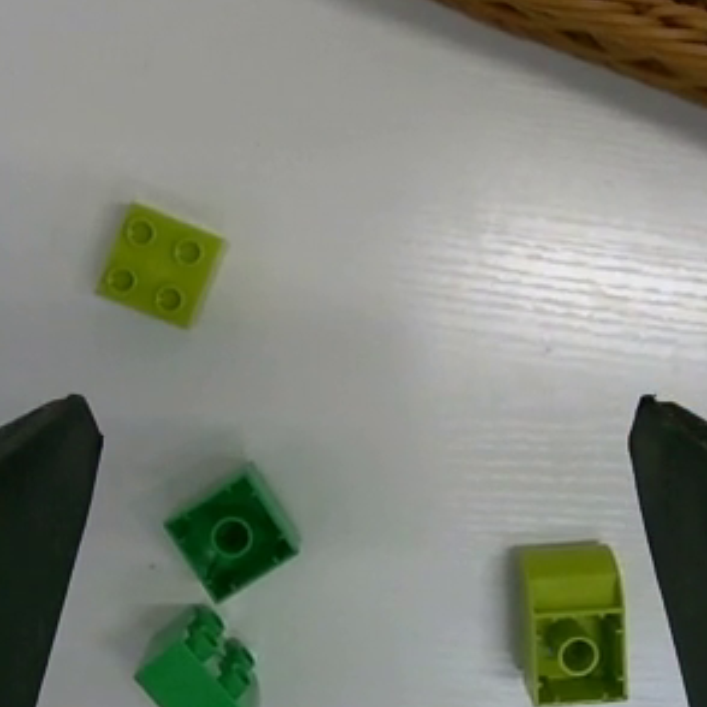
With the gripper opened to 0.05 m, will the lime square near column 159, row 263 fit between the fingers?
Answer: Yes.
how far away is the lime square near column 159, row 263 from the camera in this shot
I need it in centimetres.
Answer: 29.7
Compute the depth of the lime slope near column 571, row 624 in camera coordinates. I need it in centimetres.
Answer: 31.1
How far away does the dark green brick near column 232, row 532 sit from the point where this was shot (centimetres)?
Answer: 30.2
